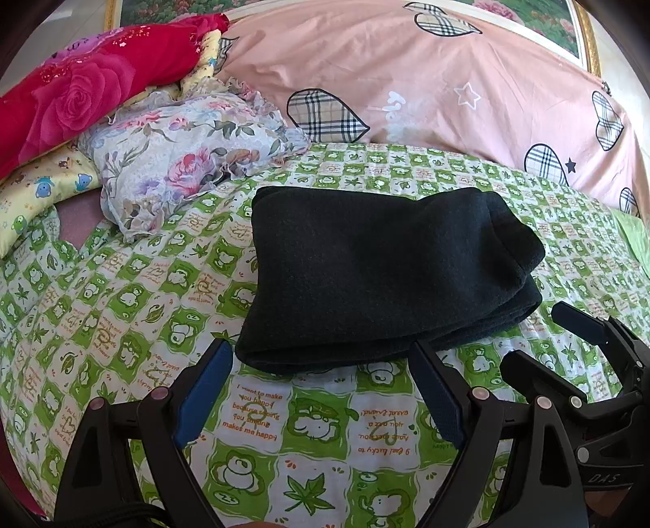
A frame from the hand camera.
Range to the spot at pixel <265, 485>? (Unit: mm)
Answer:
97
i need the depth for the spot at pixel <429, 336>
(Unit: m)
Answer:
0.14
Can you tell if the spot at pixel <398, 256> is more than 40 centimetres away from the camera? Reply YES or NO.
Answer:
NO
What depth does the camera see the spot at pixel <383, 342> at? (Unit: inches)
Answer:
5
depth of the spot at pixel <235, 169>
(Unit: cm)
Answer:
40
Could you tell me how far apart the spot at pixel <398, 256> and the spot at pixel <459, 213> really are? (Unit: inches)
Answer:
3
